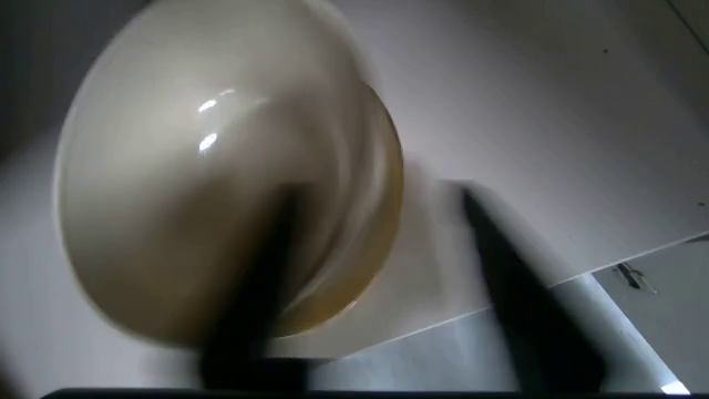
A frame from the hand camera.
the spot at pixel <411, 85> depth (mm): 197
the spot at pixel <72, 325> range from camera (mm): 264
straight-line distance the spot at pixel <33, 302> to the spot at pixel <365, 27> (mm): 315
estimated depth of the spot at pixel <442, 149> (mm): 187
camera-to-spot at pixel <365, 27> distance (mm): 208
